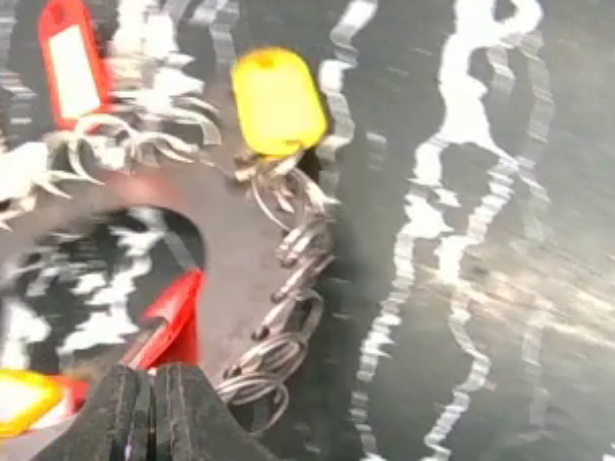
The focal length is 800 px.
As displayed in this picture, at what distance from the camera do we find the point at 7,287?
0.873 feet

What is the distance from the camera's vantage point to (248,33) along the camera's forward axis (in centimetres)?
26.1

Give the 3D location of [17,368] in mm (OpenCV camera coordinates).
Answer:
(-98, 47, 259)

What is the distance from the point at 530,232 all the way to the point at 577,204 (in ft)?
0.04

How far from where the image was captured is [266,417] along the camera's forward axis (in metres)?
0.23

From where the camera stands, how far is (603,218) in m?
0.22

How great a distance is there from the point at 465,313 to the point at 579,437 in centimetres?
4.2

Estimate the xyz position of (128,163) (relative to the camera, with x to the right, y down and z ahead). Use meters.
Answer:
(-0.059, -0.022, 0.260)

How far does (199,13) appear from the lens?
0.27 metres

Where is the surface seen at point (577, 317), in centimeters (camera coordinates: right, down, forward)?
(6.9, 2.3, 21.9)

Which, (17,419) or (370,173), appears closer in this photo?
(17,419)

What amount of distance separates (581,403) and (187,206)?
124 millimetres

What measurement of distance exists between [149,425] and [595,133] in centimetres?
15.8

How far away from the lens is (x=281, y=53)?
0.794 feet

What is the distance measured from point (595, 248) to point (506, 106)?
0.05m

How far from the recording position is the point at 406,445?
0.22 metres

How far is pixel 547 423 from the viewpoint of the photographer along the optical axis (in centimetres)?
21.5

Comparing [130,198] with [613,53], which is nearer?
[613,53]

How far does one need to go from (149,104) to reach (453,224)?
0.11 meters

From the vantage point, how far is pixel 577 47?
233 mm
